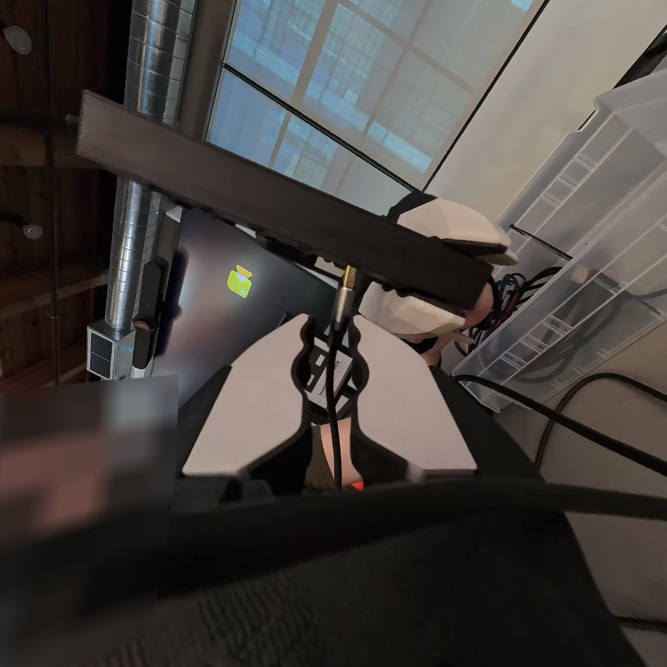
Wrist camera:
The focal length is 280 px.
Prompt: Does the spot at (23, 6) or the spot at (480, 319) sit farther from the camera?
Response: The spot at (23, 6), it's more distant.

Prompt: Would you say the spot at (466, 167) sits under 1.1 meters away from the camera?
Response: No.

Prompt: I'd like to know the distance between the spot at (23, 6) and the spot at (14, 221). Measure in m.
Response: The distance is about 1.33 meters.

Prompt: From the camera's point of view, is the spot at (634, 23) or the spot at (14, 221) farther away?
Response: That's the spot at (14, 221).

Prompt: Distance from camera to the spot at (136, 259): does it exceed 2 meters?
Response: Yes.

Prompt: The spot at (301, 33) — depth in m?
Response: Looks like 2.22 meters.

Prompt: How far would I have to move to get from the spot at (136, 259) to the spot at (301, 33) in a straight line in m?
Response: Approximately 2.36 meters.

